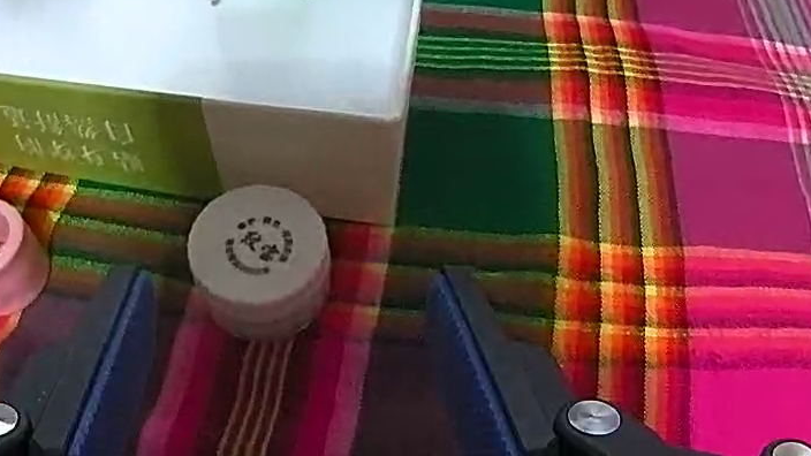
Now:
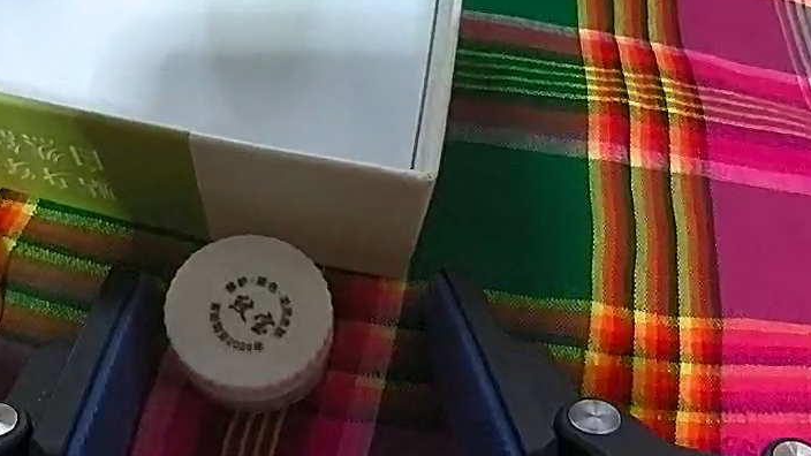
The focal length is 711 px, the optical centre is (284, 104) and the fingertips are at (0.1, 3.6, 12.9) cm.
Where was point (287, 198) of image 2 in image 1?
[285, 149]
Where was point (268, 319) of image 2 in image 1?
[273, 248]
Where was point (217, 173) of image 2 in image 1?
[226, 132]
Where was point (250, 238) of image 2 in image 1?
[257, 188]
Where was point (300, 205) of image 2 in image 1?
[296, 154]
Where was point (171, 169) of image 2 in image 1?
[188, 135]
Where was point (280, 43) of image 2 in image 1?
[278, 39]
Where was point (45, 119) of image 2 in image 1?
[84, 98]
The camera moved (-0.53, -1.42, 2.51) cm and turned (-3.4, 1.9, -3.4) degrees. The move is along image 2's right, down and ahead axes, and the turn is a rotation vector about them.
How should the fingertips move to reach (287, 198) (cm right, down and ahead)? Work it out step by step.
Same point in image 1: (285, 149)
Lens distortion: small
Corrected for the turn = (285, 149) rotated by (3.4, -1.9, 3.4) degrees = (260, 106)
Parallax in y = 106 - 198 = -92 px
Pixels from centre = 106 - 104 = 2 px
Depth = (focal length * move down - pixels from centre * move ahead) / parallax = (711 * (-1.42) - 2 * 2.51) / (-92) = (-1009.62 - 5.02) / (-92) = -1014.64 / (-92) = 11.0 cm
Right of the camera = (x - centre x) * depth / focal length = (287 - 284) * 11.0 / 711 = 0.0 cm
Down from the camera = (y - centre y) * depth / focal length = (198 - 104) * 11.0 / 711 = 1.5 cm
Offset = (right, down, depth) - fingertips = (0.0, 1.5, 11.0) - (0.1, 3.6, 12.9) = (-0.1, -2.1, -1.9) cm
Would closing now pinch that exact spot? no
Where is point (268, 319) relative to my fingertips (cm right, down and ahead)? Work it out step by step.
Same point in image 1: (273, 248)
Lens distortion: small
Corrected for the turn = (273, 248) rotated by (3.4, -1.9, 3.4) degrees = (242, 203)
Parallax in y = 203 - 319 = -116 px
Pixels from centre = 203 - 104 = 99 px
Depth = (focal length * move down - pixels from centre * move ahead) / parallax = (711 * (-1.42) - 99 * 2.51) / (-116) = (-1009.62 - 248.49) / (-116) = -1258.11 / (-116) = 10.8 cm
Right of the camera = (x - centre x) * depth / focal length = (268 - 284) * 10.8 / 711 = -0.2 cm
Down from the camera = (y - centre y) * depth / focal length = (319 - 104) * 10.8 / 711 = 3.3 cm
Offset = (right, down, depth) - fingertips = (-0.2, 3.3, 10.8) - (0.1, 3.6, 12.9) = (-0.3, -0.3, -2.1) cm
Would closing now pinch that exact spot? yes
